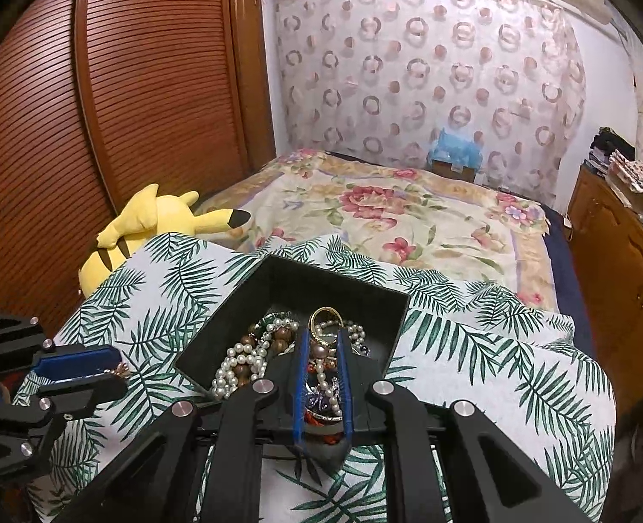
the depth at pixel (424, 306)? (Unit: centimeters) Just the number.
56.6

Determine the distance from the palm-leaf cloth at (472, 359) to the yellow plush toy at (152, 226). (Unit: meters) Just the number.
0.703

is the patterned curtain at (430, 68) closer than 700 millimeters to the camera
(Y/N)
N

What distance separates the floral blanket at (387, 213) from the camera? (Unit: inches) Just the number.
36.9

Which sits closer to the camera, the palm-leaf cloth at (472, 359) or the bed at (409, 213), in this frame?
palm-leaf cloth

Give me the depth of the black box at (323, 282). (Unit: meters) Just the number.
0.215

